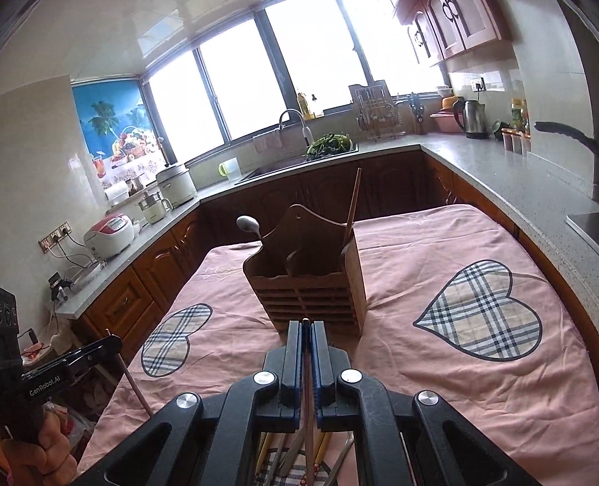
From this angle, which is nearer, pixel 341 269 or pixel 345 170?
pixel 341 269

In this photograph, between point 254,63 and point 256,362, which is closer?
point 256,362

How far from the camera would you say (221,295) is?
1.763 feet

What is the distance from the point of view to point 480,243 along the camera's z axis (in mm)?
403

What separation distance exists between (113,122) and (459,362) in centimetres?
254.9

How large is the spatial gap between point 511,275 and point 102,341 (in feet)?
1.795

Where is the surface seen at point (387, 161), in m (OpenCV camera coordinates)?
(0.471, -0.445, 1.244)

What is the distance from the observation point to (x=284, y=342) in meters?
0.368

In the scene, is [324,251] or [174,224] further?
[174,224]

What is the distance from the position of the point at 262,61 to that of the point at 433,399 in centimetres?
232.8

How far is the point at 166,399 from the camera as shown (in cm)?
31.0

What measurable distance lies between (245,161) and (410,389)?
2016 millimetres

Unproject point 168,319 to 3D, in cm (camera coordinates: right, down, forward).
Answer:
(-30.7, 17.3, 51.0)

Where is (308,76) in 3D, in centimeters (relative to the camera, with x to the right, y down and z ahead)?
(7.0, -136.0, 172.0)

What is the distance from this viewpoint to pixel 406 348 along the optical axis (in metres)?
0.288

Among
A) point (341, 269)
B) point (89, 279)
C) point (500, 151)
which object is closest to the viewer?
point (341, 269)

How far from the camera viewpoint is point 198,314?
50.1 centimetres

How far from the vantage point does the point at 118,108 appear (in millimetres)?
1580

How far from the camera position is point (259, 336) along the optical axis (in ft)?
1.298

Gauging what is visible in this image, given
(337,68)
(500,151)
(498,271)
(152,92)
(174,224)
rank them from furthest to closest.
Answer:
(152,92) → (337,68) → (174,224) → (500,151) → (498,271)

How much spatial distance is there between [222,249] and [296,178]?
78.7 centimetres

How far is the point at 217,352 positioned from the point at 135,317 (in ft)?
2.997

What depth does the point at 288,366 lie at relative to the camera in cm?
8.1
